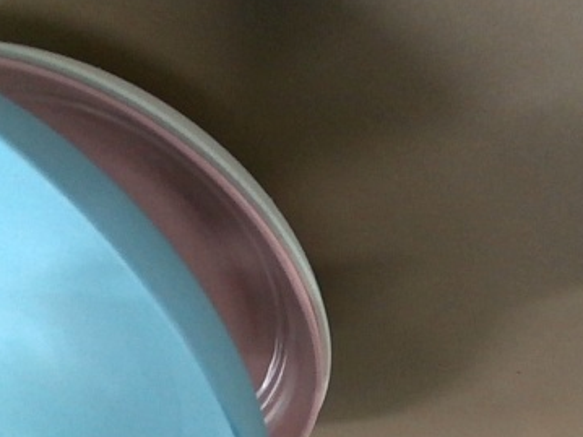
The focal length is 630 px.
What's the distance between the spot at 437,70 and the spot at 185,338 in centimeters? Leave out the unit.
9.8
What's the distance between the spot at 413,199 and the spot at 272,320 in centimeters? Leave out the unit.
5.7
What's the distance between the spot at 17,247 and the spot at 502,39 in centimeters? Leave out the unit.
13.6
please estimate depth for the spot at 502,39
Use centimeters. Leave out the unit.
16.0
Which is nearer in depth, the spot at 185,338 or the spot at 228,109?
spot at 185,338
